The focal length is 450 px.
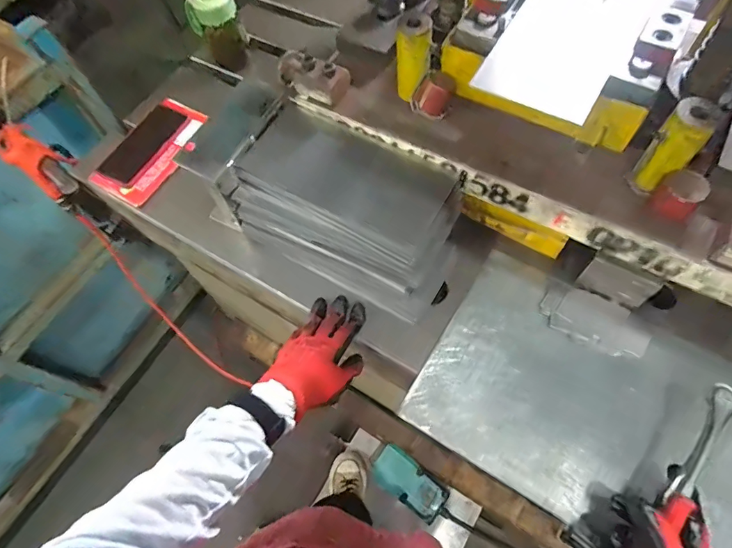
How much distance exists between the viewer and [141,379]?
1565 millimetres

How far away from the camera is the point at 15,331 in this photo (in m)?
1.079

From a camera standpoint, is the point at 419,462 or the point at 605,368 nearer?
the point at 605,368

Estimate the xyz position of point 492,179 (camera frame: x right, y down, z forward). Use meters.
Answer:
(0.149, -0.112, 0.530)

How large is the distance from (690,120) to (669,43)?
0.338 feet

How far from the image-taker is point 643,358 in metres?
0.546

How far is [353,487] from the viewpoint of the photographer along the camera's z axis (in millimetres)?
1208

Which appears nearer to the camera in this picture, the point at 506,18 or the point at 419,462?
the point at 506,18

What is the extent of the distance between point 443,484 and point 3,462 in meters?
1.220

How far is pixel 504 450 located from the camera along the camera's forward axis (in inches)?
19.87

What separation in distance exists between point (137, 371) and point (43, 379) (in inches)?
13.00

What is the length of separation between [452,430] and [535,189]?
29.8 cm

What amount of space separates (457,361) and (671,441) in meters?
0.245

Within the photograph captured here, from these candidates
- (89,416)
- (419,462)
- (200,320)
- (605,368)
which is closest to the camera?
(605,368)

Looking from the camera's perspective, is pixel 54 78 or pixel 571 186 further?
pixel 54 78

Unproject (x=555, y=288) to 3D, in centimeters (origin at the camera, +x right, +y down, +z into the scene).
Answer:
(24.8, 1.9, 58.7)

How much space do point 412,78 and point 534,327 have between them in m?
0.343

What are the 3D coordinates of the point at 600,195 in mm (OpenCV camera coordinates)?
(266, -89, 508)

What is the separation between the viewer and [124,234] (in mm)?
842

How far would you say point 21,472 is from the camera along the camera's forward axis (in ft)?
4.364

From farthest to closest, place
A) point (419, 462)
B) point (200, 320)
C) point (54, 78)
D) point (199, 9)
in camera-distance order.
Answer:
point (200, 320) → point (419, 462) → point (54, 78) → point (199, 9)

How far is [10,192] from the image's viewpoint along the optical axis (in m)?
0.985

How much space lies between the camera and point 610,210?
50.3 centimetres
